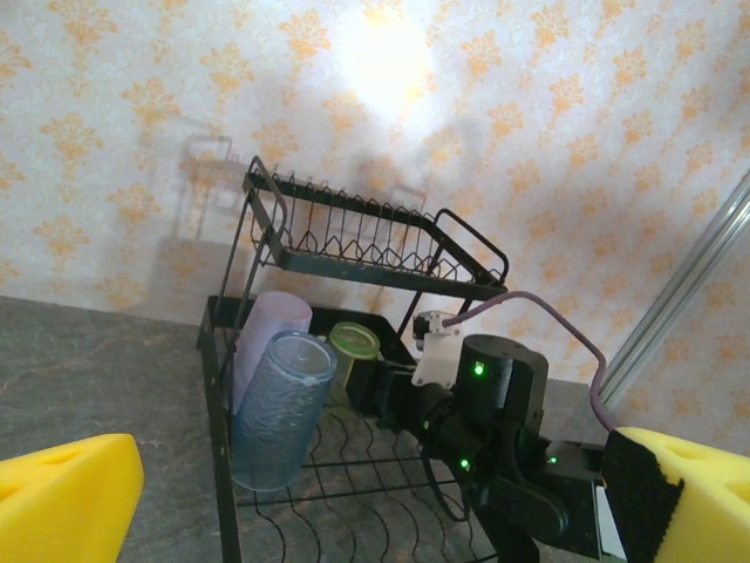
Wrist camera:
In normalised coordinates running from -1 at the right edge to +1 at the left edge, is the lavender cup @ (x=260, y=323)'s horizontal coordinate positive or negative?
positive

Counting pixel columns from the left edge, does the lavender cup @ (x=260, y=323) come after the middle column?
no

Which way should the gripper move sideways to back away from the light blue cup @ (x=279, y=411), left or right, from the camera's view?
right

